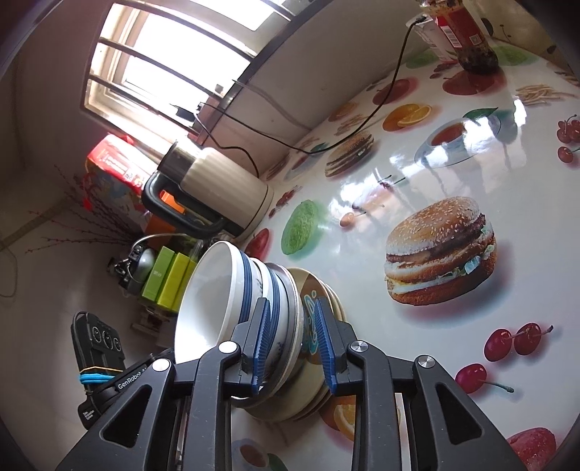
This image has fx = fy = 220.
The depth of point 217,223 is 16 in.
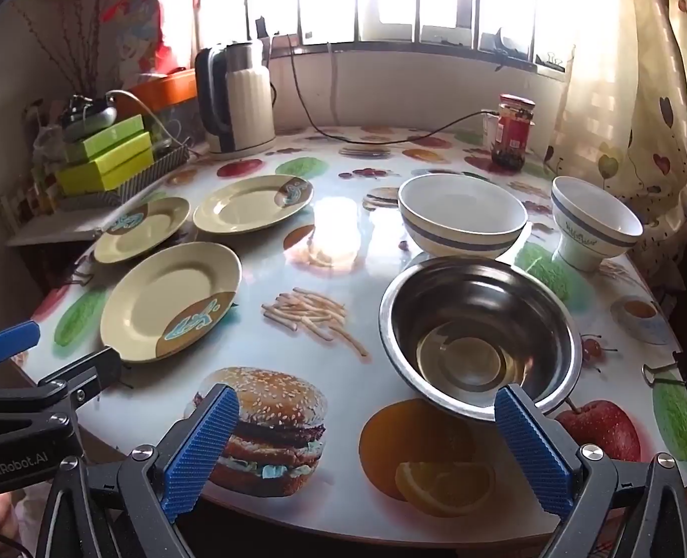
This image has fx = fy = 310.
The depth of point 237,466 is 6 in.
